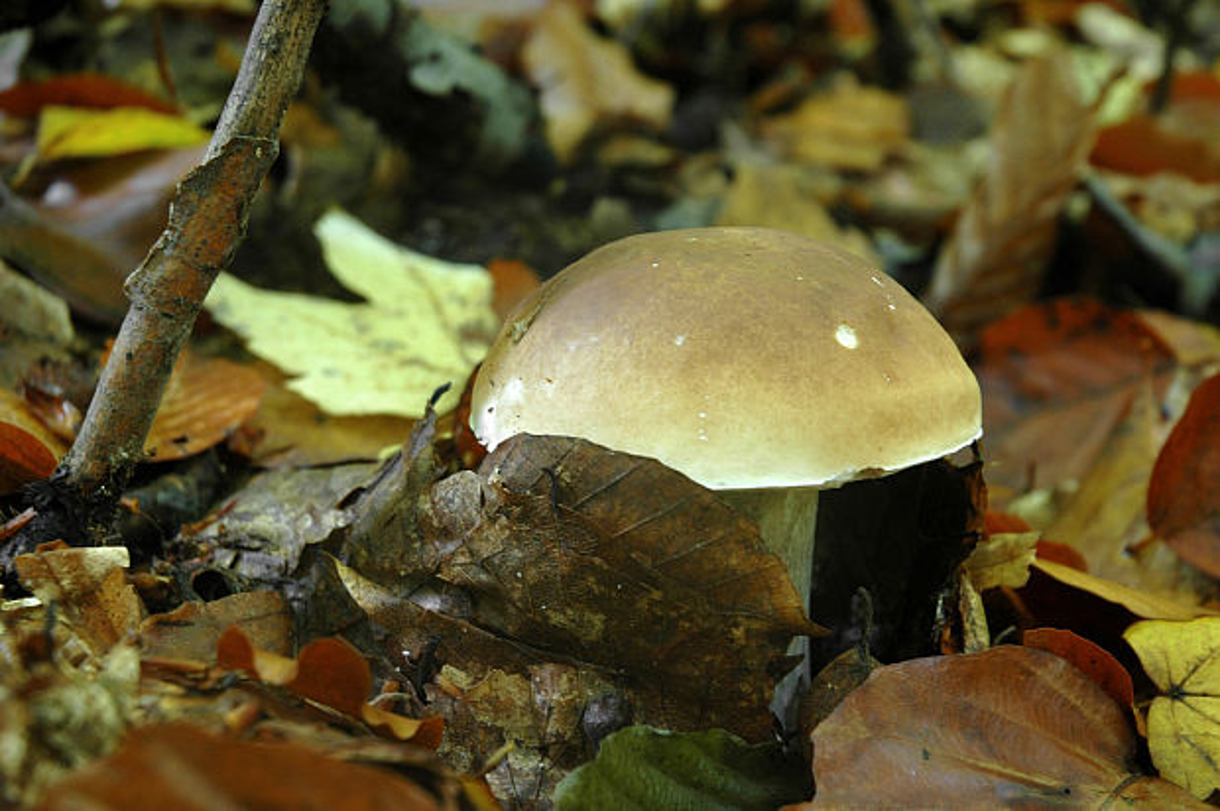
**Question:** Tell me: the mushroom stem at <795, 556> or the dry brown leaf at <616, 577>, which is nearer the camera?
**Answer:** The dry brown leaf.

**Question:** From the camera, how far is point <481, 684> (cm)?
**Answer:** 28.7 cm.

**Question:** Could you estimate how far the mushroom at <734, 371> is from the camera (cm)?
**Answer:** 27.2 cm.

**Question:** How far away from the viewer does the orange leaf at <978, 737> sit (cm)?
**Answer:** 27.2 cm.

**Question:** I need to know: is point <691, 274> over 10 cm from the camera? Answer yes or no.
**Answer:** Yes.

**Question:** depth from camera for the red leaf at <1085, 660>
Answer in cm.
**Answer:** 28.9 cm.

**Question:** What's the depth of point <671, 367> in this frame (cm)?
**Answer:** 27.3 cm.

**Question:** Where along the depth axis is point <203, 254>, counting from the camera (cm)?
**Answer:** 27.5 cm.

